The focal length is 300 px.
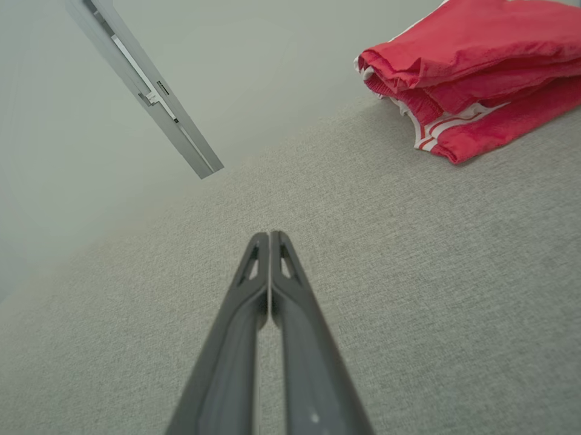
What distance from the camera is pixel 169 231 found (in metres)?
0.373

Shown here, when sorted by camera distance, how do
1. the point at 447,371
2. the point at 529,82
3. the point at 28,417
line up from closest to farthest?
the point at 447,371, the point at 529,82, the point at 28,417

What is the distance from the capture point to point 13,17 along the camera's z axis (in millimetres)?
535

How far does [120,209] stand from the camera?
832 mm

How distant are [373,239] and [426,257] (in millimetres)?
38

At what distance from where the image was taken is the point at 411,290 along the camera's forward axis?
0.628 ft

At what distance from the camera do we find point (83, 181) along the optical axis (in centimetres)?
76.5

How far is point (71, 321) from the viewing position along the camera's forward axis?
1.065ft

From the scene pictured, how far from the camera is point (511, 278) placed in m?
0.173

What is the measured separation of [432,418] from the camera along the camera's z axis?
0.148 m

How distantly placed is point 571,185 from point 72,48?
829 mm

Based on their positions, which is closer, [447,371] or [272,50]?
[447,371]

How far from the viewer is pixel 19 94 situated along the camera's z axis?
0.617m

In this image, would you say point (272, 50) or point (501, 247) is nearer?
point (501, 247)

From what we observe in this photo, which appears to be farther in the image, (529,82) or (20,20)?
(20,20)

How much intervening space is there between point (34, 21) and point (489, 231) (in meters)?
0.848

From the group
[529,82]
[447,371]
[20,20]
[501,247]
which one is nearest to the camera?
[447,371]

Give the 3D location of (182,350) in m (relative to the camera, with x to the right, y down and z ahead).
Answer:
(-0.085, 0.106, 0.228)

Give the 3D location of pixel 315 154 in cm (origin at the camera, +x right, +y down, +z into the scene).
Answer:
(2.9, -7.3, 35.3)

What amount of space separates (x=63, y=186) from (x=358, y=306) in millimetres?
888

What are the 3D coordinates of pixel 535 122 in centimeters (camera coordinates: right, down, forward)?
(18.3, -7.1, 23.7)

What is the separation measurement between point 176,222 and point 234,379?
36.0 cm

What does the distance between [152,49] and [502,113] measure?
2.159 ft
